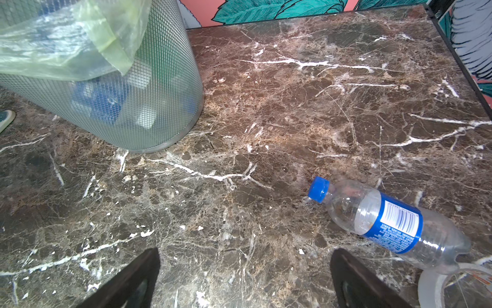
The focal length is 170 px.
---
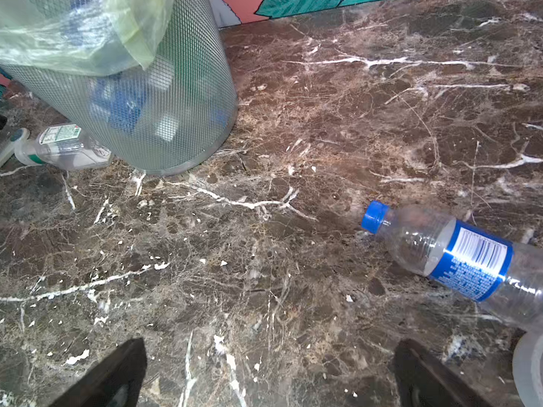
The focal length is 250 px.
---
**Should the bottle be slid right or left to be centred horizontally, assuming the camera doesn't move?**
right

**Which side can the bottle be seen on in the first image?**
right

